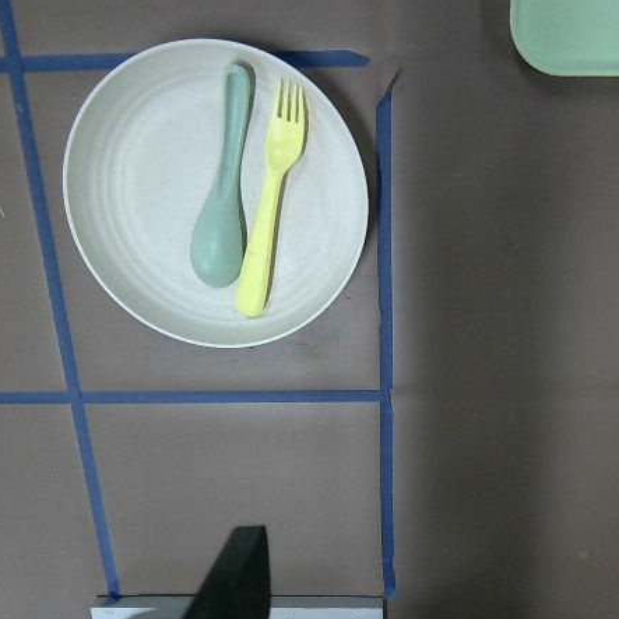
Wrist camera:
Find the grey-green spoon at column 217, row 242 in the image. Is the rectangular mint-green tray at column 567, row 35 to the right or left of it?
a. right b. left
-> a. right
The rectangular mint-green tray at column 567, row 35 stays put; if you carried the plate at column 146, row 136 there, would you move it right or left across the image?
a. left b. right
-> b. right
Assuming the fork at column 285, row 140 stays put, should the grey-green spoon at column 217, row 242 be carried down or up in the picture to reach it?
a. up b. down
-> a. up
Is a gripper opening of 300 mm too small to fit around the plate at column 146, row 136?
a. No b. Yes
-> a. No
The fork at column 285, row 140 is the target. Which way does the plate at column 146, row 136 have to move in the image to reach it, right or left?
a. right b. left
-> a. right
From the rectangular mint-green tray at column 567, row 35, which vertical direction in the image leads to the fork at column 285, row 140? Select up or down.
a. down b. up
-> a. down
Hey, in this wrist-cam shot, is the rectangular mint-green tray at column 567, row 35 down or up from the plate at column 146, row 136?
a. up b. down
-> a. up
